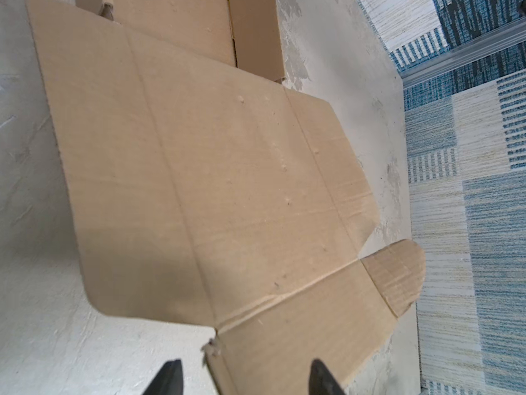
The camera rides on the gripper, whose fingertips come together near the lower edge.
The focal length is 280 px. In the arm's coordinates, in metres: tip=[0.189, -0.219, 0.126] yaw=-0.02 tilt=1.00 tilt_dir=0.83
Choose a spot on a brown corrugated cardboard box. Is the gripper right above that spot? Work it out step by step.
Brown corrugated cardboard box: pixel (177, 8)
Spot straight below the gripper: (212, 368)
Gap right in the picture ≈ 0.031 m (measured in the arm's xy plane; from this camera angle, the point appears left of the landing spot)
Gap up in the picture ≈ 0.243 m
Picture right, in the arm's axes = (cos(yaw), sin(yaw)) = (cos(-0.02), sin(-0.02)) = (1.000, -0.020)
Picture up, in the arm's axes = (-sin(yaw), cos(yaw)) = (0.020, 1.000)
Move = gap right × picture right + gap up × picture up = 0.031 × (1.000, -0.020) + 0.243 × (0.020, 1.000) = (0.036, 0.242) m
New position = tip + move = (0.189, -0.219) + (0.036, 0.242) = (0.225, 0.023) m
Distance to move = √(0.036² + 0.242²) = 0.245 m
Lined up (within 0.02 m)? 0.245 ≥ 0.02, so no
